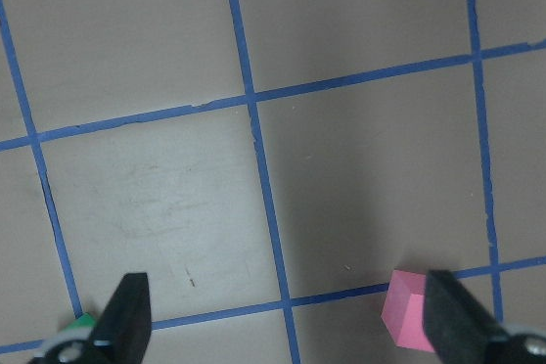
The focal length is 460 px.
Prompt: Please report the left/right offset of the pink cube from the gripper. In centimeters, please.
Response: right 13 centimetres

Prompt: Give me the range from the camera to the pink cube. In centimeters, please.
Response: 46 centimetres

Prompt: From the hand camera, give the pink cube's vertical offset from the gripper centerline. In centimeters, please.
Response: down 16 centimetres

